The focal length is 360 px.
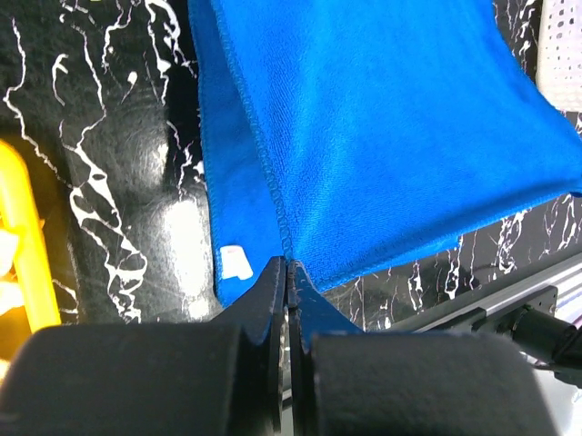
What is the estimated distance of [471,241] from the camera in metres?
0.426

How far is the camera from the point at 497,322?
1.572ft

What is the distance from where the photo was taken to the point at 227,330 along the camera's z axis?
1.40 inches

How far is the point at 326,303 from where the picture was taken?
0.307 ft

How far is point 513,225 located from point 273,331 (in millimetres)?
492

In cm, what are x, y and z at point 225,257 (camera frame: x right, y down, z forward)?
(-5.1, 2.8, 27.2)

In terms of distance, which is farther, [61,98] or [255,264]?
[255,264]

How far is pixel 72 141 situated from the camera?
0.211 m

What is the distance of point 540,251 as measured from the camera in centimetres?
51.4

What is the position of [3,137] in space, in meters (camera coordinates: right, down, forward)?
(-0.161, -0.047, 0.195)

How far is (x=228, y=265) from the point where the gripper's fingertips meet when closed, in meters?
0.134

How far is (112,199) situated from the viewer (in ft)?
0.750

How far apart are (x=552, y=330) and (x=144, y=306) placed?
49.5 centimetres

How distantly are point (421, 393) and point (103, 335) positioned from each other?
0.097ft

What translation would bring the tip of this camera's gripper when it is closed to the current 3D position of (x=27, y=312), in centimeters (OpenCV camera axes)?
(-12.2, 2.3, 1.5)

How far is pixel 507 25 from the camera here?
1.249ft

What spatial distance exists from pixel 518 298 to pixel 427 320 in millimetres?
190

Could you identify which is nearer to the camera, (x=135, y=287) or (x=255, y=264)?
(x=135, y=287)

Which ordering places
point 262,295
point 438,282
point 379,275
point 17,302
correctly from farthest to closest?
point 438,282 > point 379,275 > point 17,302 > point 262,295

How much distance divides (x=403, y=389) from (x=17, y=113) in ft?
0.802

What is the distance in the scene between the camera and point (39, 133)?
203mm

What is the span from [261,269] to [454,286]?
268mm

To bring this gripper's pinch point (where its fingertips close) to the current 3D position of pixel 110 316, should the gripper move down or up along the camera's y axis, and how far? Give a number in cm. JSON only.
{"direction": "down", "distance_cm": 4.6}

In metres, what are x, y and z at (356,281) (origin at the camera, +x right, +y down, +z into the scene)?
(0.063, 0.059, 0.348)

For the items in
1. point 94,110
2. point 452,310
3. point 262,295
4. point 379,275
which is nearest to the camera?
point 262,295

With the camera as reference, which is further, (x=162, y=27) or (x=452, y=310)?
(x=452, y=310)

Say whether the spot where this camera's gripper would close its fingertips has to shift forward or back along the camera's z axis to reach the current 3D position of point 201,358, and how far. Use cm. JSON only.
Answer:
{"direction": "back", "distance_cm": 11.7}
